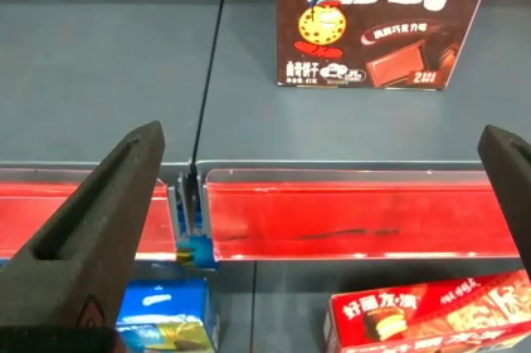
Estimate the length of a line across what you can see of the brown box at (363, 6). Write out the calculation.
Actual size: about 10.6 cm
Edges: (278, 6), (476, 6)
Size in pixels = 476 - 278 = 198 px
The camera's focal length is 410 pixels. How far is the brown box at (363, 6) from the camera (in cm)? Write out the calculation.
Depth = focal length * actual size / size in pixels = 410 * 10.6 / 198 = 21.9 cm
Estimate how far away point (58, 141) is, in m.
0.217
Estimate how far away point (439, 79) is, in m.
0.249
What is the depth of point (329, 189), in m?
0.215
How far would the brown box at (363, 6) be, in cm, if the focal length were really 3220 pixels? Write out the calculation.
Depth = focal length * actual size / size in pixels = 3220 * 10.6 / 198 = 172.4 cm
